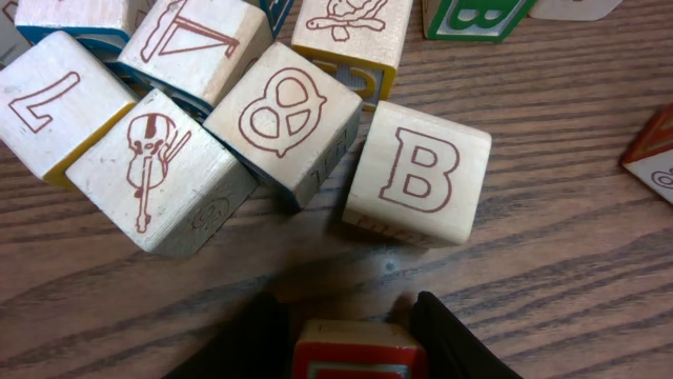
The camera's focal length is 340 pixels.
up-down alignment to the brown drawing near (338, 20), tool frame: Up by 3 in.
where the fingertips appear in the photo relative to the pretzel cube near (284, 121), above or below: Below.
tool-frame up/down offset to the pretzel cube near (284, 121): Up by 2 in.
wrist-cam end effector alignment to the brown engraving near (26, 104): Left by 3 in / up by 2 in.
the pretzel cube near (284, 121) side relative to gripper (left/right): Left.
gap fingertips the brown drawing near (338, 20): 3 in.
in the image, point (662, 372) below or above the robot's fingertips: Below.
